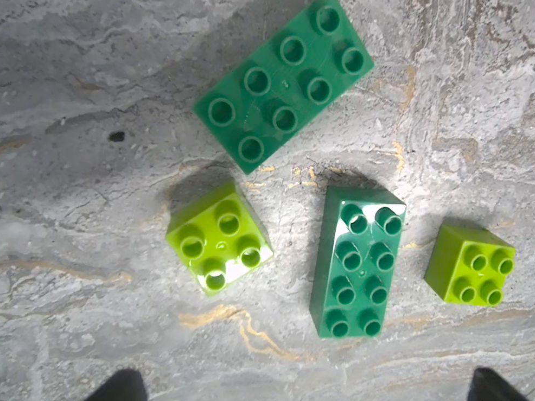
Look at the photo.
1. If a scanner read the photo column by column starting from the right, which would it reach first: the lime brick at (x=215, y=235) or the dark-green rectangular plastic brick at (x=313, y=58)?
The dark-green rectangular plastic brick
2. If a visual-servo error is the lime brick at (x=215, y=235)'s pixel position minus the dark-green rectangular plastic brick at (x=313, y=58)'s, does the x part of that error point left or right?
Left
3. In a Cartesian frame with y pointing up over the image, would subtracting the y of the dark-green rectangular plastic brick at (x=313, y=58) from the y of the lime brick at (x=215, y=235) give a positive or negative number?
Negative
